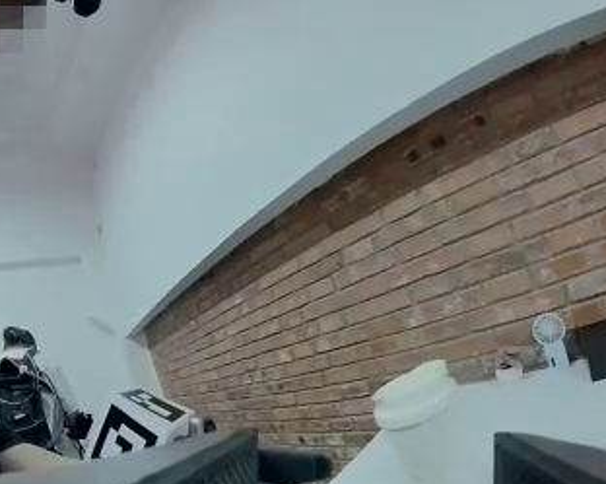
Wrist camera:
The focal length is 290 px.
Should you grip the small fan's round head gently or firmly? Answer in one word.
Gently
farther from camera: the spot at (280, 37) or the point at pixel (443, 471)?
I think the spot at (280, 37).
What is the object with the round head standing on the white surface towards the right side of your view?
It is a small white fan.
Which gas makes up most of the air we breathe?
Nitrogen
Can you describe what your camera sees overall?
The view is tilted, showing an indoor space with a large brick section set below a smooth white wall. Along the bottom are a white surface with a few small items on it, some dark shapes close to the camera, and a white box with a bold black pattern. Dark equipment with cables sits at the lower left.
the depth at the spot at (336, 308)?
897 mm.
